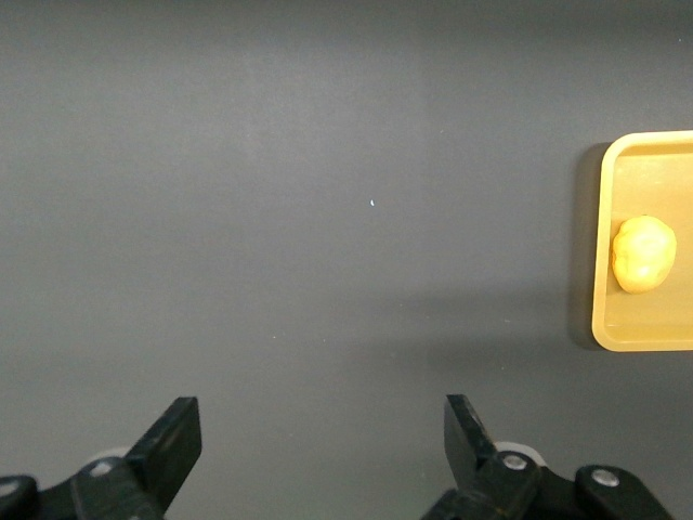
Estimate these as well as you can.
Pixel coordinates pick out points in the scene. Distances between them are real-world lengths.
the point at <284, 260> ↔ the point at <641, 301> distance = 458 mm
the tray camera depth = 498 mm
the point at <396, 334> z distance from camera = 549 mm
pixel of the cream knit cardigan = Cream knit cardigan not found
